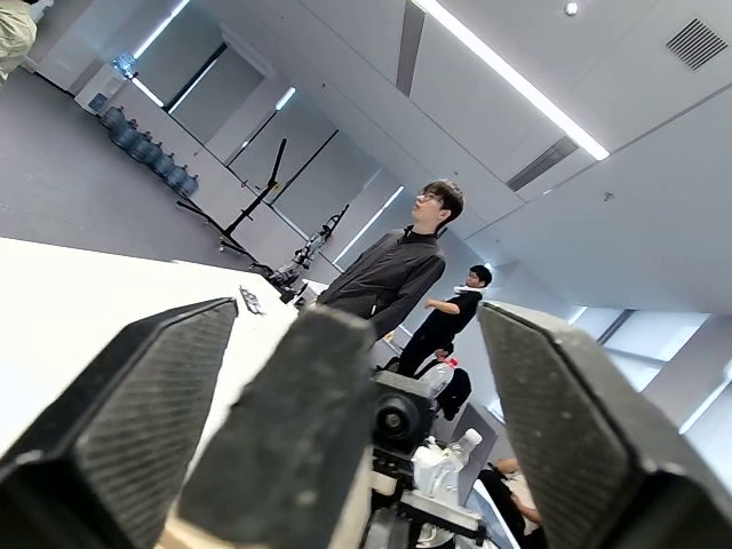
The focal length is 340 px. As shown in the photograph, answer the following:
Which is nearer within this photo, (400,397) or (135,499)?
(135,499)

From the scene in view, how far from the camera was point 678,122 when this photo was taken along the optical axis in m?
1.841

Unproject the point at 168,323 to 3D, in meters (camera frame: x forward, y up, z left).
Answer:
(0.069, -0.006, 0.039)

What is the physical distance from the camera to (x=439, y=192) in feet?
5.157

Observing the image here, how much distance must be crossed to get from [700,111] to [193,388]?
255.8 cm

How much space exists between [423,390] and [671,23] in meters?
2.231

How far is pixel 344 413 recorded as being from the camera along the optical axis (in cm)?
8.1

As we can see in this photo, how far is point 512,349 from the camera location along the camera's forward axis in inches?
3.21

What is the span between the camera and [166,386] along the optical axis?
0.067m

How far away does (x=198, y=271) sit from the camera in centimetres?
96.9

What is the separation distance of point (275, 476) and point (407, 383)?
0.517 feet

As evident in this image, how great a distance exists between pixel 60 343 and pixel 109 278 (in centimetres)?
22.4

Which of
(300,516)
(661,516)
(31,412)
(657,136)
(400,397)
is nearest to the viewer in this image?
(661,516)

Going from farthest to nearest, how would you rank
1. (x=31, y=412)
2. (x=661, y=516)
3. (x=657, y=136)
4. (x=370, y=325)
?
(x=657, y=136) > (x=31, y=412) > (x=370, y=325) > (x=661, y=516)

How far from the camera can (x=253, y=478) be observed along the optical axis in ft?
0.266

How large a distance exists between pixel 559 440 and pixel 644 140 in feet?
8.933

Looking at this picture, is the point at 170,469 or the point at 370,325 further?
the point at 370,325

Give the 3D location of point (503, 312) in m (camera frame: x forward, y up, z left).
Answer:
(0.090, -0.005, -0.035)

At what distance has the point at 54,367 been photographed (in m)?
0.372

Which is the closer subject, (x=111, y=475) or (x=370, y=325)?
(x=111, y=475)

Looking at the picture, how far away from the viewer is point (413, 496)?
0.662 feet

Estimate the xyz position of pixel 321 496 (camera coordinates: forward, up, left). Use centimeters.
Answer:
(7.9, -4.6, 1.0)

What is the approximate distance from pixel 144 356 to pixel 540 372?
74 mm
